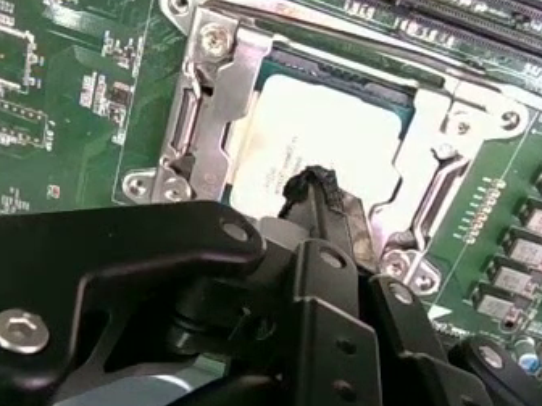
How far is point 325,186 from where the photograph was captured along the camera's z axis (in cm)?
16.2

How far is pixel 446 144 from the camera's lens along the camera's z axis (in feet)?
0.586

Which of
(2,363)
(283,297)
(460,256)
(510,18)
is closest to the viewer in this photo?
(2,363)

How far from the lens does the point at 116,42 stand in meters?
0.181

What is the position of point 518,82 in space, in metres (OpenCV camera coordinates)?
(0.066, -0.032, 0.172)

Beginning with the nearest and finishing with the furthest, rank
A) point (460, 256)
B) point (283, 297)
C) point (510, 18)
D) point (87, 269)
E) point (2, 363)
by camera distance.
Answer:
point (2, 363)
point (87, 269)
point (283, 297)
point (510, 18)
point (460, 256)

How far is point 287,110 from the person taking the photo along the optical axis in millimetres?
176

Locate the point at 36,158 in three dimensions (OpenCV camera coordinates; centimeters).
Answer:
(-7.3, -1.3, 20.0)

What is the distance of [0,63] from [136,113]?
0.041 m

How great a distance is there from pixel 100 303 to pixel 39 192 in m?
0.125

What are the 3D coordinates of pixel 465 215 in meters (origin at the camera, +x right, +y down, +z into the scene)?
(0.058, 0.004, 0.191)

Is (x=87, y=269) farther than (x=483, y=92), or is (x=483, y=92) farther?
(x=483, y=92)

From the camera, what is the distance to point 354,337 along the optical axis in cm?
9.7

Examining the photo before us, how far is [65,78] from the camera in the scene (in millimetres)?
187

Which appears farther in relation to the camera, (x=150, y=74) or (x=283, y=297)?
(x=150, y=74)

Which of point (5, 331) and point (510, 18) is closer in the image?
point (5, 331)

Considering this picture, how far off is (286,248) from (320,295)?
0.076 ft

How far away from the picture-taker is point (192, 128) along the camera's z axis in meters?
0.184

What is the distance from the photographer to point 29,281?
0.081 meters

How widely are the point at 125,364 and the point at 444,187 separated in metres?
0.113

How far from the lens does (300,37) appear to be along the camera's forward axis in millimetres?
172

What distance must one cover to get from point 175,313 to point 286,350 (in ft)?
0.080

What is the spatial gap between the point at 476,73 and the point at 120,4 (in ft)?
0.318
